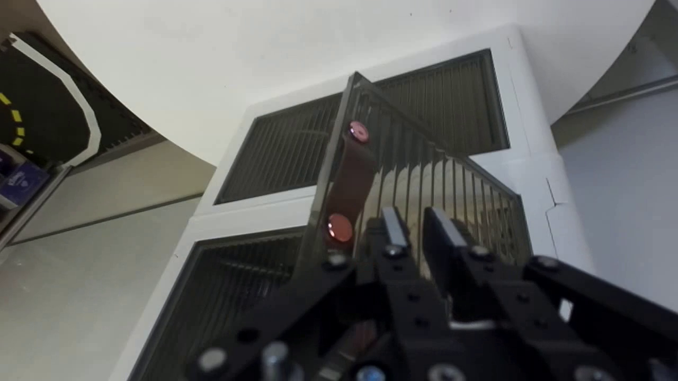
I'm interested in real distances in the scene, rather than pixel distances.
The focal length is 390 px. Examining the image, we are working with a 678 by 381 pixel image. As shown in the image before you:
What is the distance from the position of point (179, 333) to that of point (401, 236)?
1.279 ft

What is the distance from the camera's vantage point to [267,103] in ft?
2.369

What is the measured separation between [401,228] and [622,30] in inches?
23.21

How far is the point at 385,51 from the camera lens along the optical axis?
0.623 metres

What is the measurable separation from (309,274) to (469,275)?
0.048 m

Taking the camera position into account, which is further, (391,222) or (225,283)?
(225,283)

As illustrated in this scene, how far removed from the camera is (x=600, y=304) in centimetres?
10.3

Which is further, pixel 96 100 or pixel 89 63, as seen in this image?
pixel 96 100

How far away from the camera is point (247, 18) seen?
617 millimetres

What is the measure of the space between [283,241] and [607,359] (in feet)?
1.354

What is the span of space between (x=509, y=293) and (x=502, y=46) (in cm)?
51.0

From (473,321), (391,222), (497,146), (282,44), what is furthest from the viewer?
(282,44)

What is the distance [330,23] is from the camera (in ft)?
1.972

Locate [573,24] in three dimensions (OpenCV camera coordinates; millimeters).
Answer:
(328, -235, 546)

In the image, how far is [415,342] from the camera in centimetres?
8.3

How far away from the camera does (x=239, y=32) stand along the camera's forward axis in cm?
63.7

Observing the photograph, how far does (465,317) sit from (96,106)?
7.562 ft

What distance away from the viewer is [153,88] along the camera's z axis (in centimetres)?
75.8

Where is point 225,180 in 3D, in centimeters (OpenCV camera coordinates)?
(-17.9, -1.8, 60.4)

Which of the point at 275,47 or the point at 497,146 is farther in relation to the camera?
the point at 275,47

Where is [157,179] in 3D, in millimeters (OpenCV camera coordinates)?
(-797, -55, 1690)

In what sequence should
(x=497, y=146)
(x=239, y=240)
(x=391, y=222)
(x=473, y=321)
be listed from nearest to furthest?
(x=473, y=321), (x=391, y=222), (x=497, y=146), (x=239, y=240)

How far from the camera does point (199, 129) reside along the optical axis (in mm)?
821
